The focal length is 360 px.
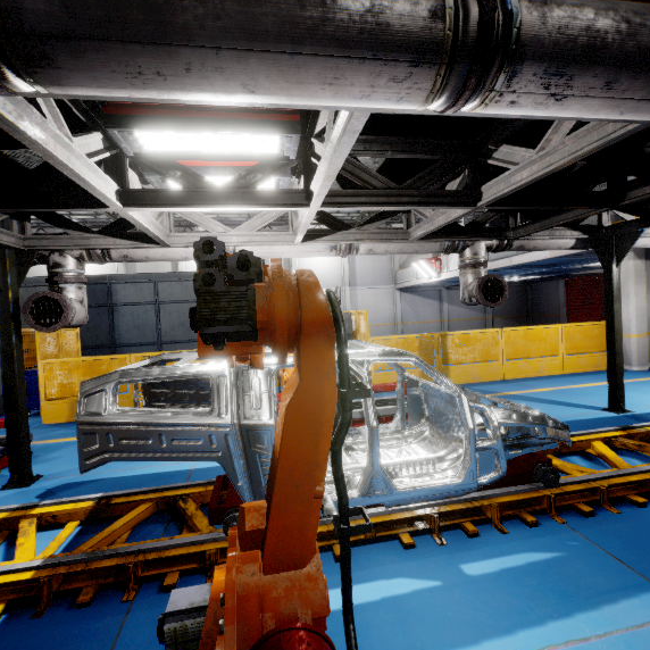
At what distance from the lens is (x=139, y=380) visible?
3005 mm

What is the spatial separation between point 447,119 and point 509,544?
4246 millimetres

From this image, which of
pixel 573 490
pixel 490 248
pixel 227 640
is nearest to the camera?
pixel 227 640

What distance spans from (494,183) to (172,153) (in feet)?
11.1

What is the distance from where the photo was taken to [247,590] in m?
1.30

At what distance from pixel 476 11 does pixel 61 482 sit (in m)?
6.84

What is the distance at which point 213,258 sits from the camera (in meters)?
1.50

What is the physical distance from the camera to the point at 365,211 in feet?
81.8

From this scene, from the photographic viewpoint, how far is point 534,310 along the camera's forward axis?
1209 inches

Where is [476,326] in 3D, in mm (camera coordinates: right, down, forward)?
(12699, 127, 30422)

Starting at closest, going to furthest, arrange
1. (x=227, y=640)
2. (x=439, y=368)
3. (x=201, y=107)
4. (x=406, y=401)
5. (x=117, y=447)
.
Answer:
(x=227, y=640) → (x=117, y=447) → (x=201, y=107) → (x=406, y=401) → (x=439, y=368)

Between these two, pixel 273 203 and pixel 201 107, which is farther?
pixel 273 203

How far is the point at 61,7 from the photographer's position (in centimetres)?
128

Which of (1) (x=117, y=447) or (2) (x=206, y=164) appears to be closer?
(1) (x=117, y=447)

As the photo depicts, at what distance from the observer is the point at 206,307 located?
127cm

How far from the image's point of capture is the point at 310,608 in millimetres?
1293

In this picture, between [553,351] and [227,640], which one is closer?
[227,640]

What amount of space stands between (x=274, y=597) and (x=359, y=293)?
27.7 m

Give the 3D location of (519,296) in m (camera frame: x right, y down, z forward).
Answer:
(16.67, -2.49, 31.07)

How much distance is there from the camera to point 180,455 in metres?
2.96

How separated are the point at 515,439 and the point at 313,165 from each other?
12.3 ft

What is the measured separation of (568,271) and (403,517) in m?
23.2

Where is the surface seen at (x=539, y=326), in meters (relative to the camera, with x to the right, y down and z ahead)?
(6.35, 0.05, 10.77)
